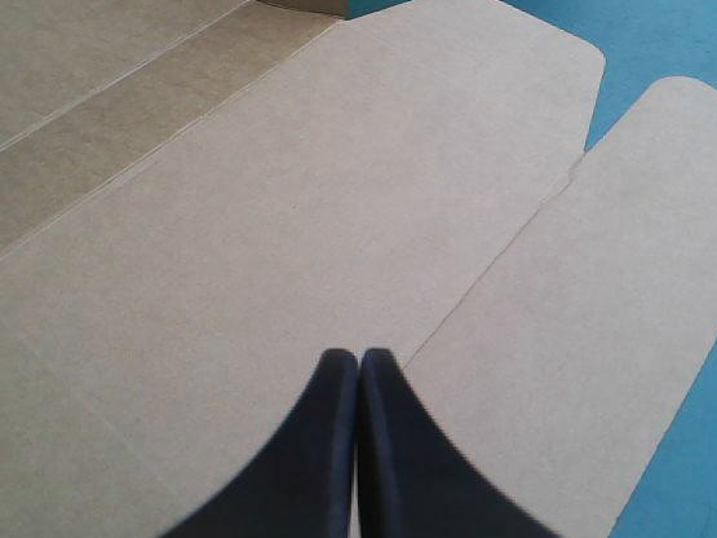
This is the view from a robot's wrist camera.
the spot at pixel (144, 318) depth estimate: 302mm
farther item, the spot at pixel (350, 140) vs the spot at pixel (690, 250): the spot at pixel (350, 140)
depth reading for the spot at pixel (247, 480): 78mm
the spot at pixel (514, 237) camera depth: 329mm
the spot at pixel (649, 292) depth: 308mm
